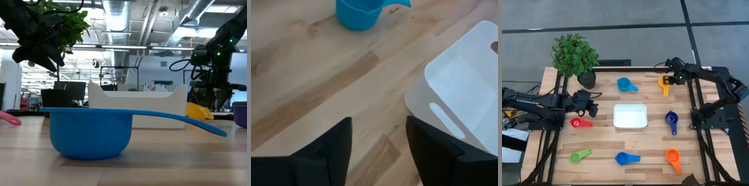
Input: Please give distance of point (350,115) from the white basket seen at (464,97).
1: 14 centimeters 2: 23 centimeters
Output: 2: 23 centimeters
Input: Need depth of point (493,83) from the camera.
1: 113 centimeters 2: 63 centimeters 3: 200 centimeters 4: 36 centimeters
Output: 4: 36 centimeters
Input: I'm wondering how far point (371,97) is from point (356,117).
1: 1 centimeter 2: 3 centimeters 3: 4 centimeters 4: 2 centimeters
Output: 3: 4 centimeters
